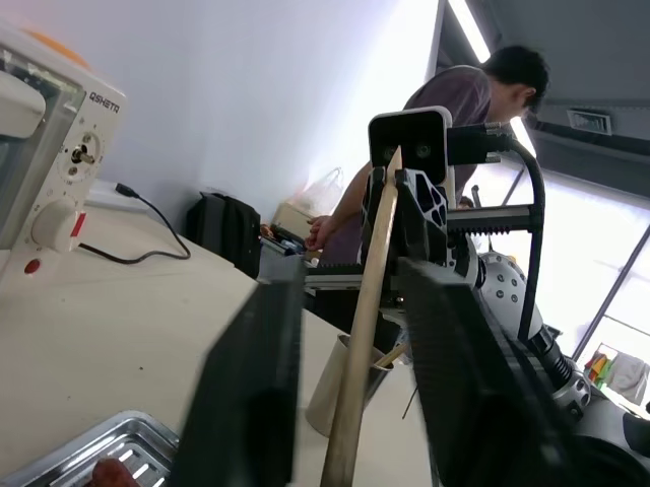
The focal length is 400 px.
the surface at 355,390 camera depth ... 0.076 meters
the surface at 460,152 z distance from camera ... 0.216 meters
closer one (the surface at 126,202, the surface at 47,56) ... the surface at 47,56
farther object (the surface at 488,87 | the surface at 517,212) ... the surface at 488,87
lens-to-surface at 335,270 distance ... 0.198 meters
